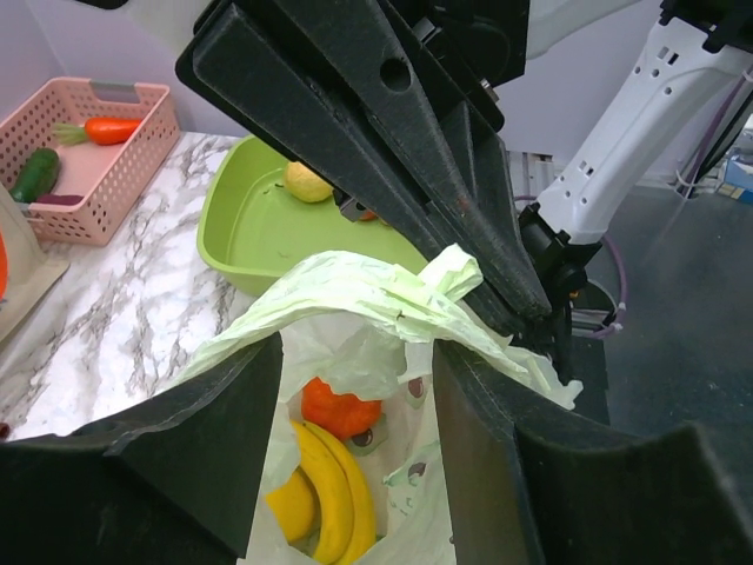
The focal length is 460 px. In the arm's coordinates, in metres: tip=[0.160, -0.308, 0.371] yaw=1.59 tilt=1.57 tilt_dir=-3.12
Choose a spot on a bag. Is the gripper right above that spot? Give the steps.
Bag: pixel (346, 294)
Going straight down, the gripper lands at: (359, 346)
Offset right in the image: about -0.002 m
Offset up in the image: about -0.003 m
Image right, in the arm's axes = (cos(yaw), sin(yaw)) = (cos(1.59), sin(1.59)) = (-0.019, 1.000)
Image up, in the arm's axes = (-sin(yaw), cos(yaw)) = (-1.000, -0.019)
Move = offset right * image right + offset up * image up = -0.002 * (-0.019, 1.000) + (-0.003) * (-1.000, -0.019) = (0.003, -0.002) m
New position = tip + move = (0.160, -0.308) + (0.003, -0.002) = (0.163, -0.310) m
Distance to move = sqrt(0.003^2 + (-0.002)^2) = 0.004 m
Lined up (within 0.02 m)? 0.004 < 0.02, so yes
